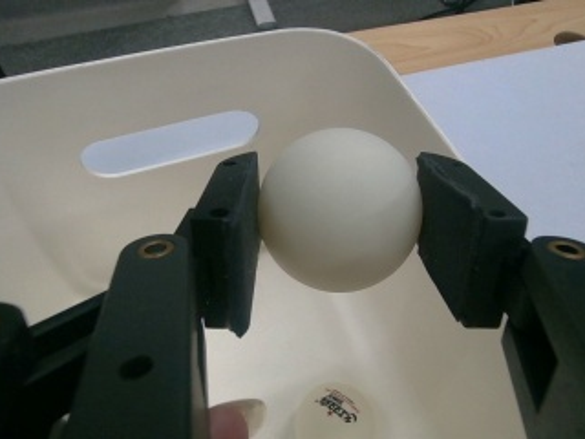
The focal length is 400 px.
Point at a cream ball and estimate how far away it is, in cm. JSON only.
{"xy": [340, 209], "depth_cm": 9.9}
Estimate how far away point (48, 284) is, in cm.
20.8
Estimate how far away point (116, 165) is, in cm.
30.9
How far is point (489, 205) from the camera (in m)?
0.083
